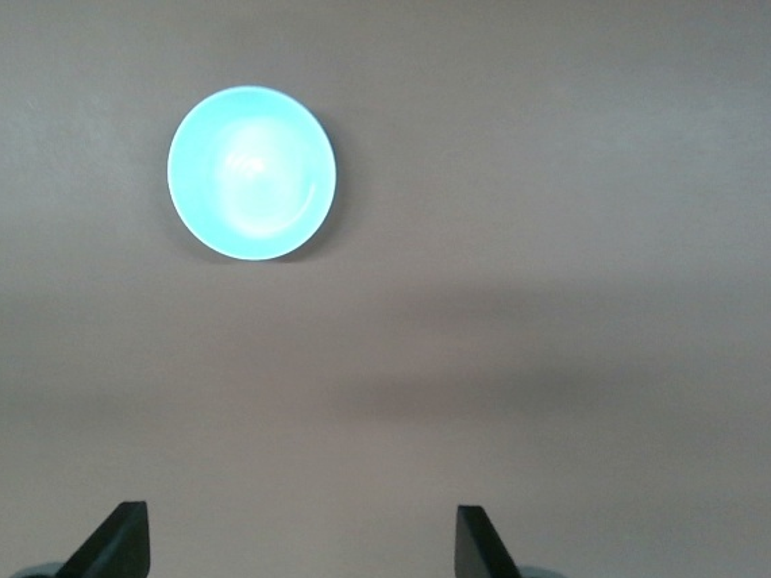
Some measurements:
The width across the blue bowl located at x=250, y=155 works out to 12.5cm.
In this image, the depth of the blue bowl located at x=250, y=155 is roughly 40.6cm.
